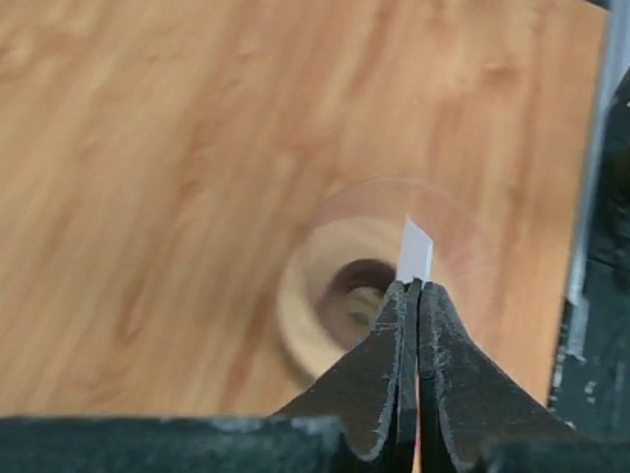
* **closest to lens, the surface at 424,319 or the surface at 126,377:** surface at 424,319
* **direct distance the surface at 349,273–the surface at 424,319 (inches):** 12.8
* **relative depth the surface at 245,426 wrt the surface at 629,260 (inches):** -23.6
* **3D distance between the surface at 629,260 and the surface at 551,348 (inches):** 5.2
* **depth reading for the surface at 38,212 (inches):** 22.7
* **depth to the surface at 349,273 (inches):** 17.4
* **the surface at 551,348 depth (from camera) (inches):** 23.4
